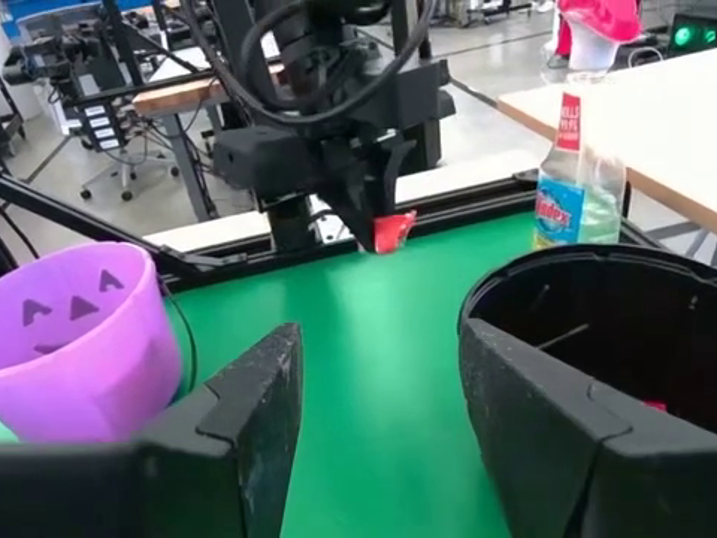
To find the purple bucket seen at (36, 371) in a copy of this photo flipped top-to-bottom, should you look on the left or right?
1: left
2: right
1
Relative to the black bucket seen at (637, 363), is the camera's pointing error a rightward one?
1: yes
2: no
2
